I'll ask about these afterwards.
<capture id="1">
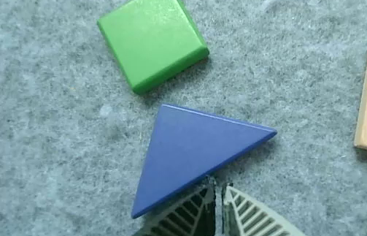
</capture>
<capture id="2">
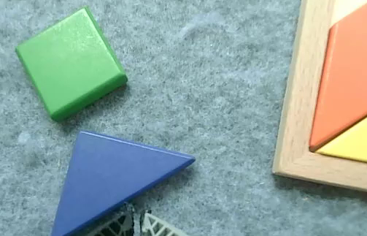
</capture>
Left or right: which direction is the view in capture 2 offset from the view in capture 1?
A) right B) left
A
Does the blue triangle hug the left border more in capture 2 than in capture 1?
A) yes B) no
A
